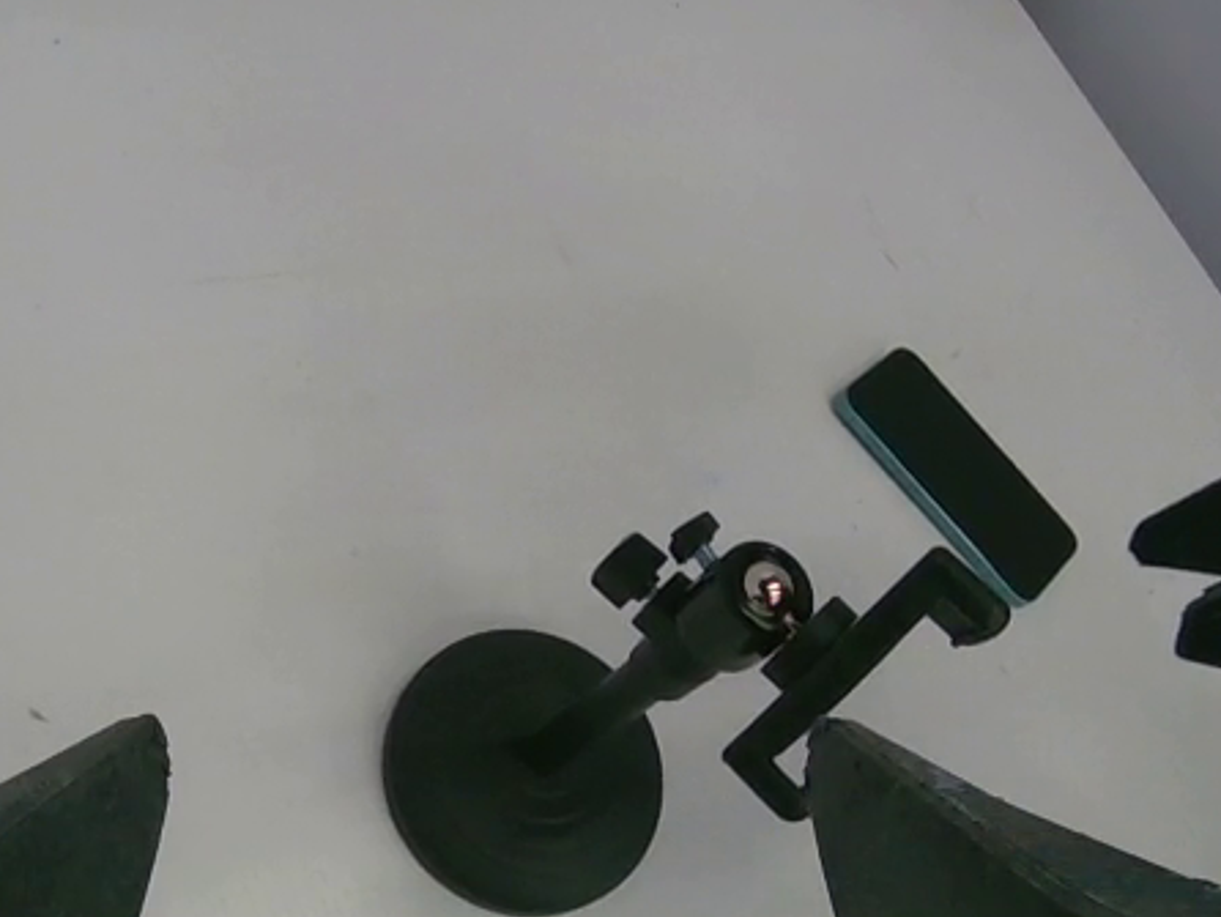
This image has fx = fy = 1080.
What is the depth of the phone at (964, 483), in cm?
55.8
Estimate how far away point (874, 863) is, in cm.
12.2
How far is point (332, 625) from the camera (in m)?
0.416
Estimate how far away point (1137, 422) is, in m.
0.642
